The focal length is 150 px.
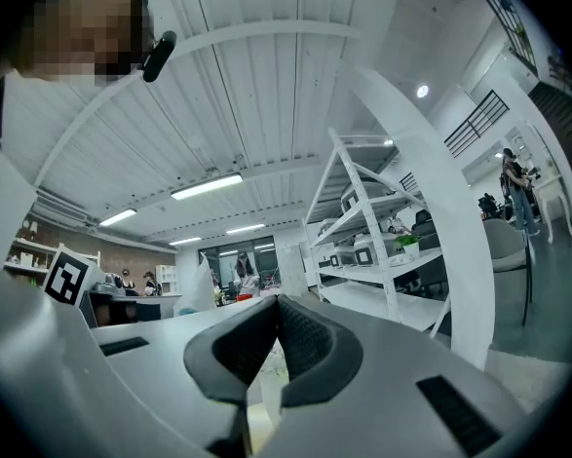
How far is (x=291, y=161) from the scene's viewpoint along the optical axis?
2452 mm

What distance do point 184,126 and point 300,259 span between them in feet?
16.05

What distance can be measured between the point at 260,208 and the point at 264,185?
115.4 cm

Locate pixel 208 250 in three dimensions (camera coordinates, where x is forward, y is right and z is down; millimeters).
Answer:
(4819, -2759, 795)

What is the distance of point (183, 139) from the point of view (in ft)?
4.89

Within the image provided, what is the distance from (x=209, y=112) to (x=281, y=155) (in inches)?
50.86

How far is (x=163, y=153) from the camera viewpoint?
60.94 inches

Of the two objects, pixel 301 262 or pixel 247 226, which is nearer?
pixel 247 226

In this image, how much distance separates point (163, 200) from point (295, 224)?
13.713 feet

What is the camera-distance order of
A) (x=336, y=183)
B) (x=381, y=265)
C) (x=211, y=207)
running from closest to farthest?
1. (x=381, y=265)
2. (x=336, y=183)
3. (x=211, y=207)

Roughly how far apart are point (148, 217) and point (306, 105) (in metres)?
4.34

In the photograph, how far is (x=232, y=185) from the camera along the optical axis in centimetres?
280.2

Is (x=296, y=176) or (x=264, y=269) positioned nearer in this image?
(x=296, y=176)

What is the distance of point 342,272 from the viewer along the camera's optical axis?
126.9cm

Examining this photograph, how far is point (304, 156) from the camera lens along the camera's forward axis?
2.44 meters

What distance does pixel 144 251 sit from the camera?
3.85 meters

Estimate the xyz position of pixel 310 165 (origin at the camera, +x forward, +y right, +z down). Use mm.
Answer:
(2447, 434, -1121)

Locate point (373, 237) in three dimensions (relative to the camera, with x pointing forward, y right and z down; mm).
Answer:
(729, 470, 47)

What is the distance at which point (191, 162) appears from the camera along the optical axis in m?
1.91

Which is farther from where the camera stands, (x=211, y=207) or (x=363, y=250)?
(x=211, y=207)

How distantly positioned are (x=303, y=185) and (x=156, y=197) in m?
3.22

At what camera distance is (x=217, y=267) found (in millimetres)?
4726

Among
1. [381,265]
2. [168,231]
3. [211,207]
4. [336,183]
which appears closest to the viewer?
[381,265]
